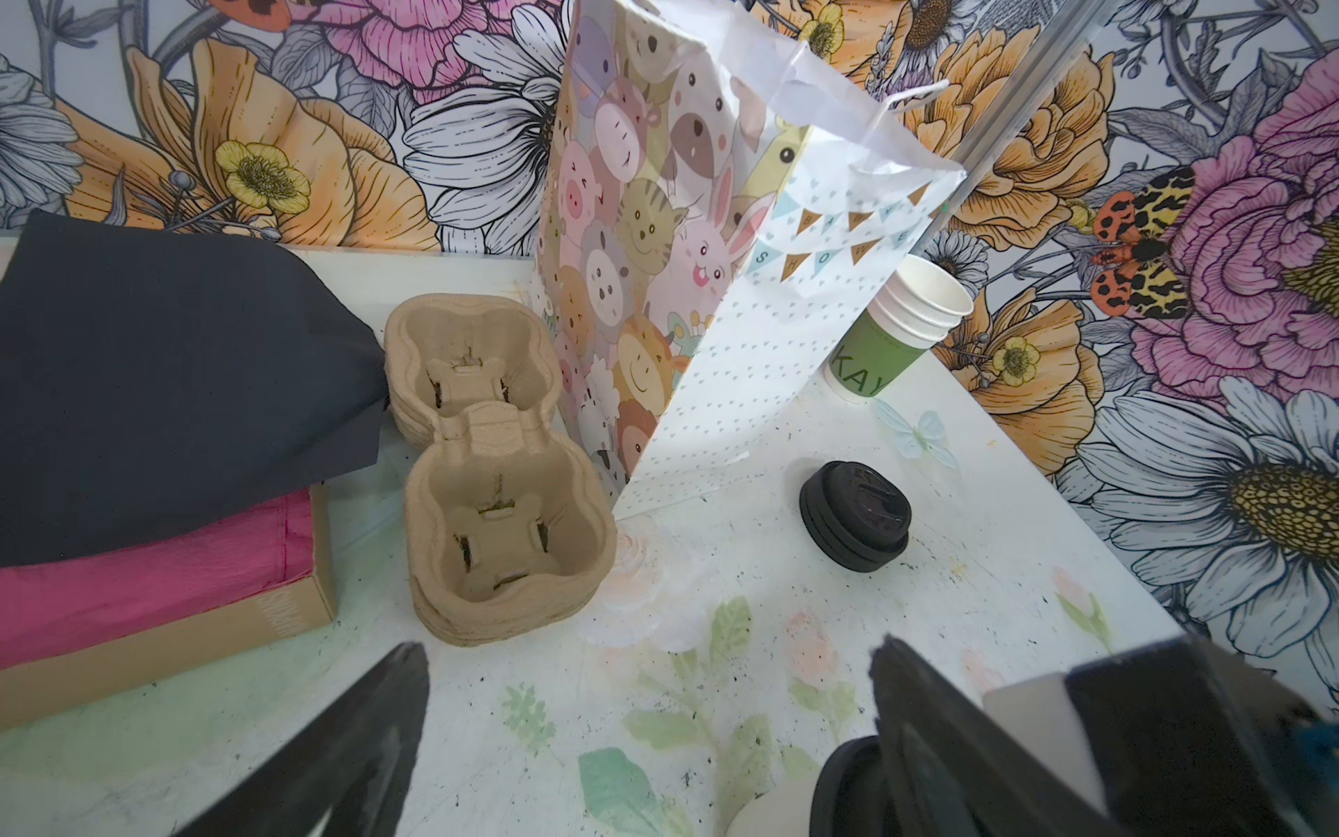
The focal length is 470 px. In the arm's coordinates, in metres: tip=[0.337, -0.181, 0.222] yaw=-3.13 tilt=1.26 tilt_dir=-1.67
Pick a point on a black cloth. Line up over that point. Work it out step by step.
Black cloth: at (159, 363)
Going straight down, the gripper lands at: (519, 809)
Gap right in the picture: about -0.236 m
Gap up in the picture: about 0.173 m
Picture right, in the arm's axes = (cos(yaw), sin(yaw)) = (cos(-3.13), sin(-3.13)) = (-1.000, -0.012)
Picture up, in the arm's axes = (-sin(yaw), cos(yaw)) = (0.012, -1.000)
Move = gap right * picture right + gap up * picture up = -0.236 * (-1.000, -0.012) + 0.173 * (0.012, -1.000) = (0.238, -0.170) m
New position = tip + move = (0.337, -0.181) + (0.238, -0.170) = (0.575, -0.351) m
Distance to move = sqrt(0.238^2 + (-0.170)^2) = 0.292 m
Lined up before moving (within 0.02 m)? 0.292 >= 0.02, so no
